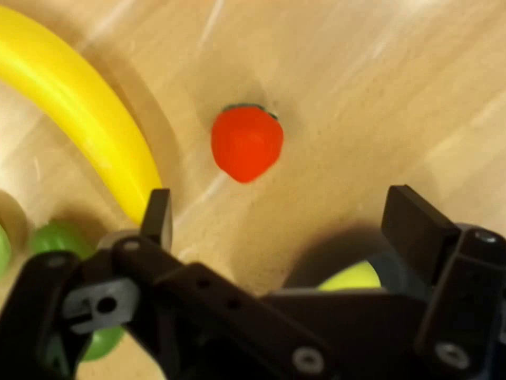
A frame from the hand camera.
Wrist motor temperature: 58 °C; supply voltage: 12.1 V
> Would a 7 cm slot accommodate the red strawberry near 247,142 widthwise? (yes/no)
Yes
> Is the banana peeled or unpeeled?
The banana appears to be unpeeled.
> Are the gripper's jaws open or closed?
They are open.
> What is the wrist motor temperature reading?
58 °C
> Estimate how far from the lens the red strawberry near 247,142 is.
23 cm
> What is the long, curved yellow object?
It looks like a banana, possibly a toy one.
